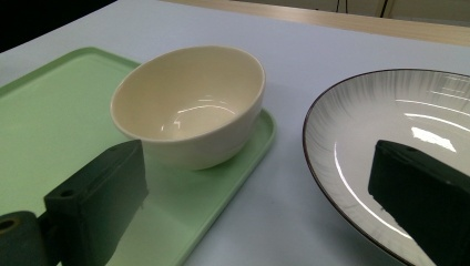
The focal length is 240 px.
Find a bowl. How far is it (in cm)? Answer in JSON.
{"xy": [188, 104], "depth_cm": 25.1}
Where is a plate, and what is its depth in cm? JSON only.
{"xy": [387, 111], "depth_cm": 21.9}
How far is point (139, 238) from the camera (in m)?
0.173
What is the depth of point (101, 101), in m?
0.298
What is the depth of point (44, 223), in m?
0.057
